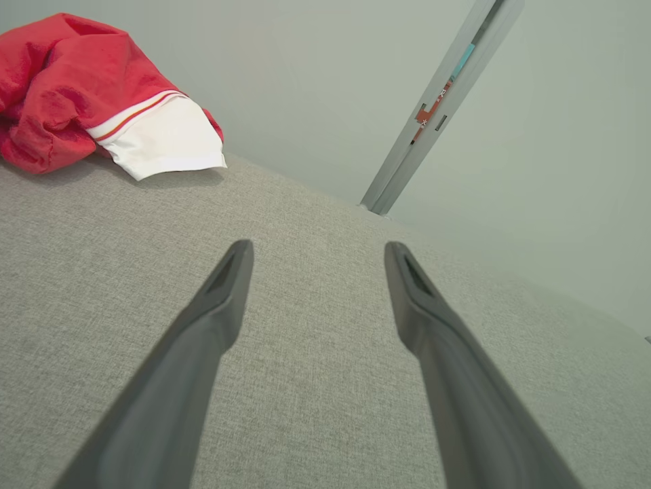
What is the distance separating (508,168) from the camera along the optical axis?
74.8 cm

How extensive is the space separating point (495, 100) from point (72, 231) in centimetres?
74.6

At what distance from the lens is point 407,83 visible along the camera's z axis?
65.6 cm

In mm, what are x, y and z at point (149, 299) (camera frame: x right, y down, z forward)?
(-121, 38, 222)

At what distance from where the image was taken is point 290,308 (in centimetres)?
26.9

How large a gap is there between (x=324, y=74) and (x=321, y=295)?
0.526 m

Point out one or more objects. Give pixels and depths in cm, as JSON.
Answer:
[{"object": "garment", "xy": [50, 95], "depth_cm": 23.7}]

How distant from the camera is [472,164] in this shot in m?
0.747

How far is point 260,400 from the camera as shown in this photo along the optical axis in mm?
206

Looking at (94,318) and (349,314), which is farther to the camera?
(349,314)

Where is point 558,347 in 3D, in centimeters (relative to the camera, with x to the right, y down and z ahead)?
(28.1, 12.4, 40.9)

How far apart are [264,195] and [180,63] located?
0.468 m

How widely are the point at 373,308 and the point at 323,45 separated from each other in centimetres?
54.5

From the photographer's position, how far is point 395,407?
0.798ft

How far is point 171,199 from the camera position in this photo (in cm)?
30.7

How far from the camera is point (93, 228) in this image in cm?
24.6

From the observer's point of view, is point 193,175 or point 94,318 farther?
point 193,175

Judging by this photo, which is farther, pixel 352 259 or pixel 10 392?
pixel 352 259
